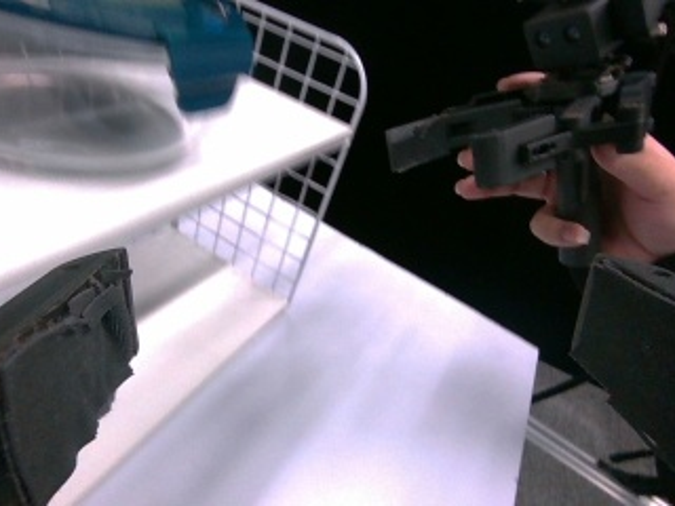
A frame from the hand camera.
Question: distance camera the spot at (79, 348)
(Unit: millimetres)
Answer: Its depth is about 70 mm.

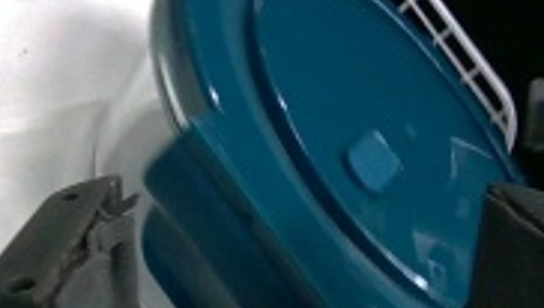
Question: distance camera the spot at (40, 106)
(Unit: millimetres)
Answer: Its depth is about 450 mm.

